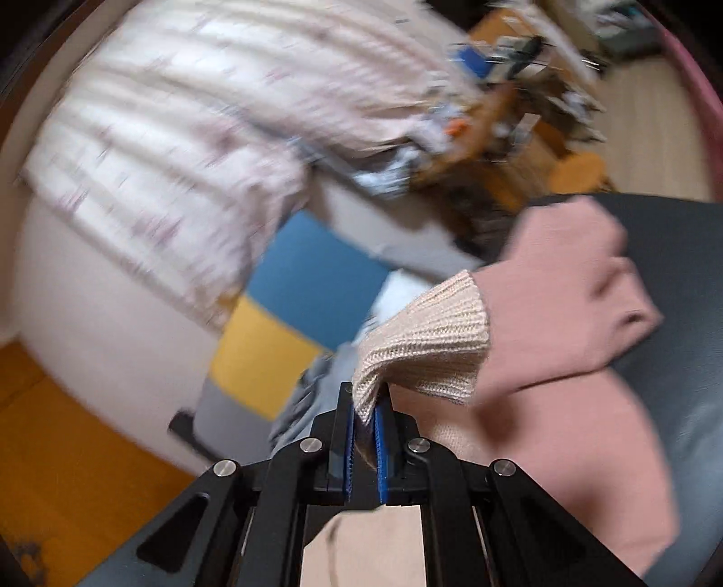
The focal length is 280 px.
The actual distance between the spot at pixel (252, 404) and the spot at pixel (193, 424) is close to 42 centimetres.
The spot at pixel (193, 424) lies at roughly 110 centimetres from the camera.
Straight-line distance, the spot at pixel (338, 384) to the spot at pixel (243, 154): 94 centimetres.
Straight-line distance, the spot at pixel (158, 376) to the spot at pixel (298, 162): 125 centimetres.
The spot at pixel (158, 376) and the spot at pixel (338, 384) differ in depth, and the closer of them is the spot at pixel (338, 384).
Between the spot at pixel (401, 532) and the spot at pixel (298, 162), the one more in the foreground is the spot at pixel (401, 532).
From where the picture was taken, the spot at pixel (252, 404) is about 102 centimetres away.
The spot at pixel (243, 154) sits 89 centimetres from the camera.
